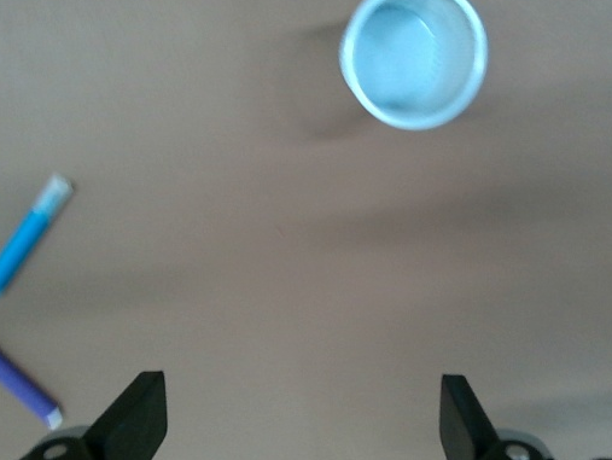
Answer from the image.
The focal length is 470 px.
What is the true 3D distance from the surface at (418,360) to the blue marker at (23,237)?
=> 38.4 cm
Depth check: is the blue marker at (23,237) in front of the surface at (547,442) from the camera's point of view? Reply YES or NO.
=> YES
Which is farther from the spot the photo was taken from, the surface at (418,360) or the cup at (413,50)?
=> the surface at (418,360)
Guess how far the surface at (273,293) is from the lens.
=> 44.8 cm
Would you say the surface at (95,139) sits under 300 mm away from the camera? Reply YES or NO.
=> NO
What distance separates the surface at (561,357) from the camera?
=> 48.2 cm
